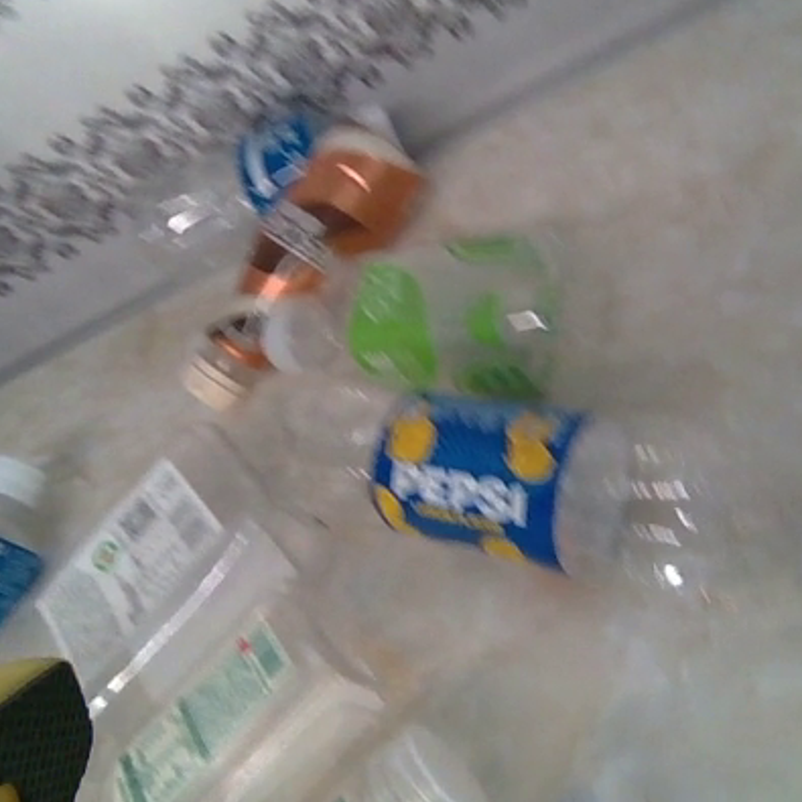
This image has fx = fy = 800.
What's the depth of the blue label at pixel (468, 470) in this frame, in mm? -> about 271 millimetres
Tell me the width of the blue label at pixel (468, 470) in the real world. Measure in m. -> about 0.049 metres
